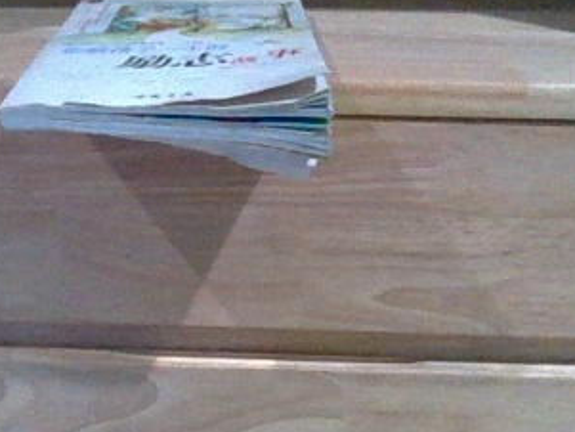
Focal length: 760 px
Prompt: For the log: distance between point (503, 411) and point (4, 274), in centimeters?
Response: I get 31.4 centimeters.

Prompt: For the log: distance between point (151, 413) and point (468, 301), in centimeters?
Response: I get 20.6 centimeters.

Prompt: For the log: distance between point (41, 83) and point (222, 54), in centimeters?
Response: I get 8.8 centimeters.

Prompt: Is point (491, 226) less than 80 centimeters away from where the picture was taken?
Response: yes

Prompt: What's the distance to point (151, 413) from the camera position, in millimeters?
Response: It's about 472 millimeters away.

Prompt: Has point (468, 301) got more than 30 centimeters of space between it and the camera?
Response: yes

